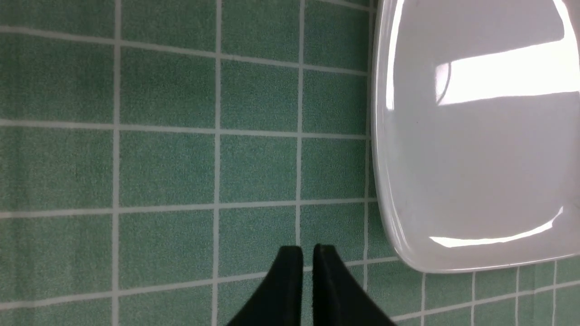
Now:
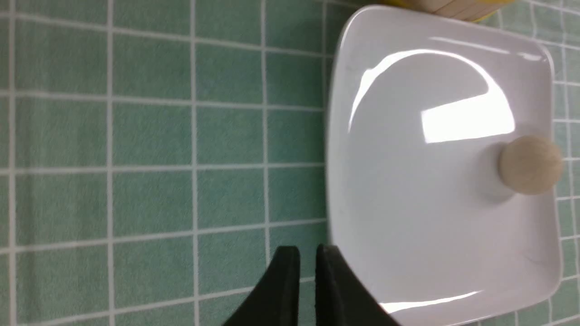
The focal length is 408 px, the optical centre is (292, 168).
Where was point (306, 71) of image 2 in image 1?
out of view
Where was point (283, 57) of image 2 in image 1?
out of view
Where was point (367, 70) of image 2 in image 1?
out of view
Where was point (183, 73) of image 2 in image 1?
out of view
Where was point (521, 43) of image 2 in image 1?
out of view
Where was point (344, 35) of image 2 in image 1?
out of view
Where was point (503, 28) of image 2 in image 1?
out of view
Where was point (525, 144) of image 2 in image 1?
out of view
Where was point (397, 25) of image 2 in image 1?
out of view
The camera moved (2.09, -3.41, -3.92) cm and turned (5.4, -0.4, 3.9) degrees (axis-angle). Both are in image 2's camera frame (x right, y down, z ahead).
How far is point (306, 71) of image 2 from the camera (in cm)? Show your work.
Same point in image 1: out of view, so can't triangulate
Depth by eye ≈ 29.3 cm
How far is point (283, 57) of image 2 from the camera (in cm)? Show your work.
Same point in image 1: out of view, so can't triangulate
Depth by eye ≈ 28.5 cm
